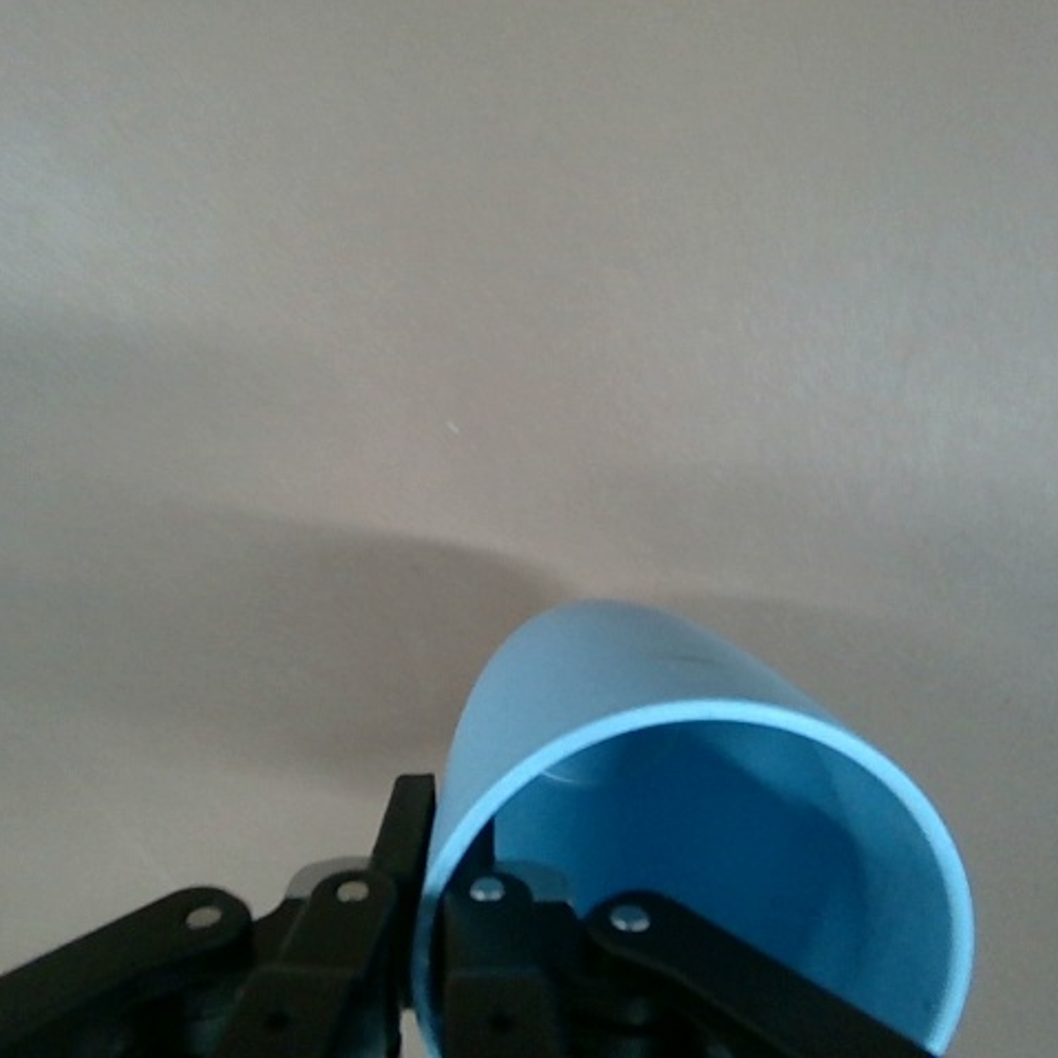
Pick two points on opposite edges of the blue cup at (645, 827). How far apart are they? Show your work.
Actual span ~ 7.3 cm
Edges: (433, 828), (943, 826)
Span in the image = sqrt((943 - 433)**2 + (828 - 826)**2) = 510 px
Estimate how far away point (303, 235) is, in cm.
22.7
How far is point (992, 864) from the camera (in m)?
0.261
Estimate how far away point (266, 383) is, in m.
0.234
